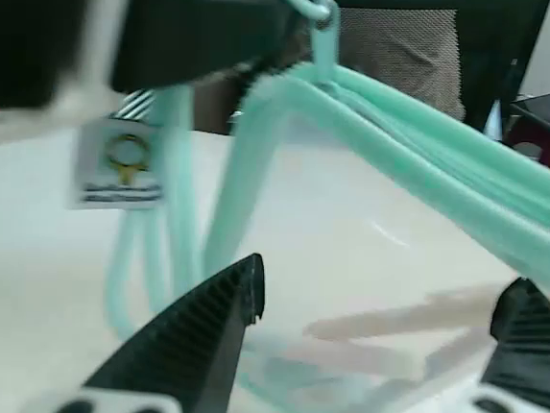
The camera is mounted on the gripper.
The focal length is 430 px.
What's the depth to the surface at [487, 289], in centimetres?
36.3
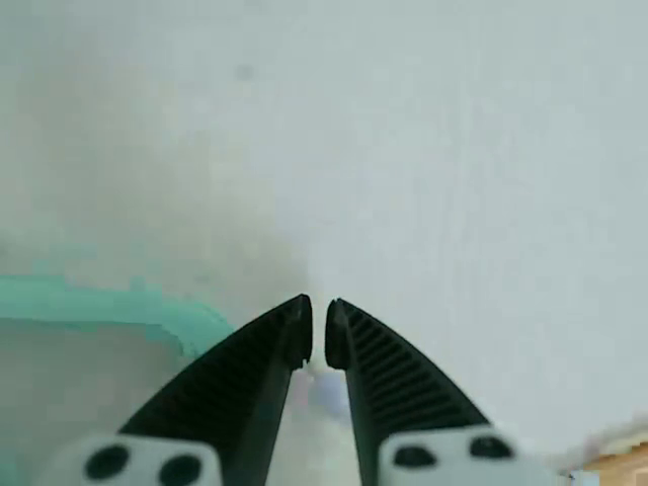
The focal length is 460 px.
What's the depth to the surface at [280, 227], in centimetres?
15.5
